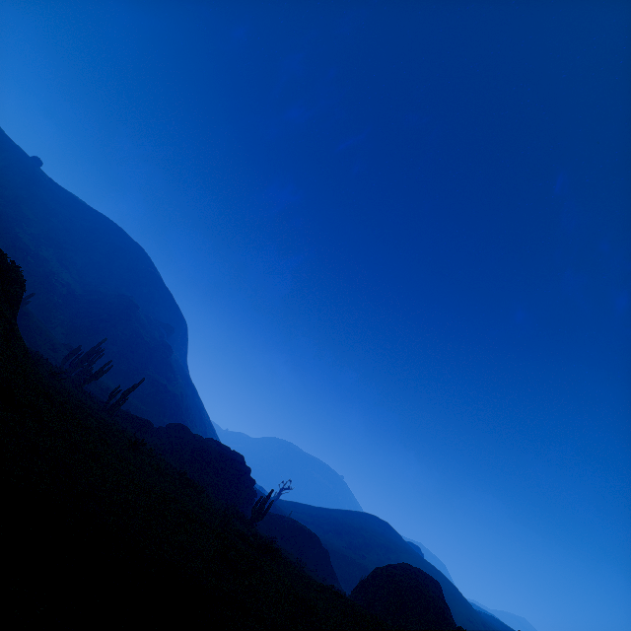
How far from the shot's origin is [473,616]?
2598 inches

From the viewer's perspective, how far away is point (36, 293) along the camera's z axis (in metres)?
60.4

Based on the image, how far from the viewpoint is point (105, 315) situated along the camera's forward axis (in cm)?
7288

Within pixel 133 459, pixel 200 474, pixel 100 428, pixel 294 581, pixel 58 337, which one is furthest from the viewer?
pixel 58 337

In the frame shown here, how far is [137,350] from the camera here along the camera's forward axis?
240ft

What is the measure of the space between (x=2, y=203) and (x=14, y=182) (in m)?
13.4

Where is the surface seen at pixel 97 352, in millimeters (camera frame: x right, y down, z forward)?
(-25892, 4384, 37406)

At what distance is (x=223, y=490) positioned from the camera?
114ft

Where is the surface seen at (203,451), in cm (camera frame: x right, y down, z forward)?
(-1249, 1513, 3522)

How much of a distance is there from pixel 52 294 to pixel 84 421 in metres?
69.7

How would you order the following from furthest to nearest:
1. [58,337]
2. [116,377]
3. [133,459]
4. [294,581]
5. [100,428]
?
[116,377], [58,337], [100,428], [133,459], [294,581]

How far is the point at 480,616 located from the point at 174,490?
10265 cm

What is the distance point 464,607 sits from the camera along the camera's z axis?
2630 inches

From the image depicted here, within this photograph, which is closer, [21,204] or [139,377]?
[139,377]

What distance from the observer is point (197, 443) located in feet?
121

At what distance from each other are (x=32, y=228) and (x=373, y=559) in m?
106

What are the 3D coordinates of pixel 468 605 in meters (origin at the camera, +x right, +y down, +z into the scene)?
(34.35, 65.05, 70.69)

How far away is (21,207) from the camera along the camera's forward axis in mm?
74125

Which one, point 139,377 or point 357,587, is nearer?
point 357,587

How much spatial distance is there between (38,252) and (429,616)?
294ft

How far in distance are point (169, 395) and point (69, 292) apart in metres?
31.6

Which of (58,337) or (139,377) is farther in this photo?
(139,377)

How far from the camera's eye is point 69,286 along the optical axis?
71500 millimetres
